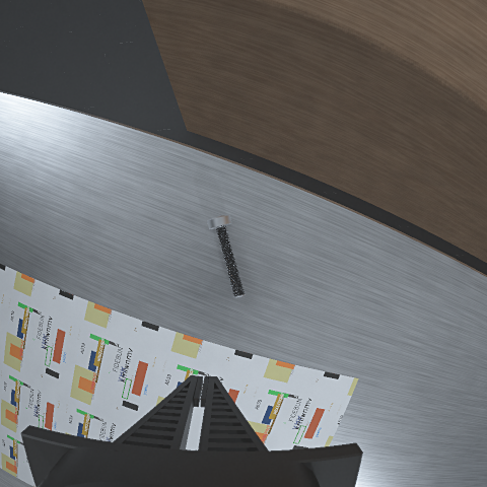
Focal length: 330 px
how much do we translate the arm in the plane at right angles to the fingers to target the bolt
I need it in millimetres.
Before approaching the bolt, the arm must first move 14 millimeters right and 50 millimeters up.

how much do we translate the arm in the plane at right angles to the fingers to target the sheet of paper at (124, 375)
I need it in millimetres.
Before approaching the sheet of paper, the arm must first move 63 millimeters left and 30 millimeters down.

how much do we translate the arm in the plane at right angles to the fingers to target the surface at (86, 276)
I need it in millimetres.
Before approaching the surface at (86, 276), the arm must first move 88 millimeters left and 42 millimeters up.

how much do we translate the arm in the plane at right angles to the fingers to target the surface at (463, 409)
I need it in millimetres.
Before approaching the surface at (463, 409), the arm must first move 223 millimeters right and 85 millimeters down.

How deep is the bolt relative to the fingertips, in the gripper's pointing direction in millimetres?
Ignoring sideways offset, the bolt is ahead of the fingertips along the gripper's pointing direction by 60 millimeters.

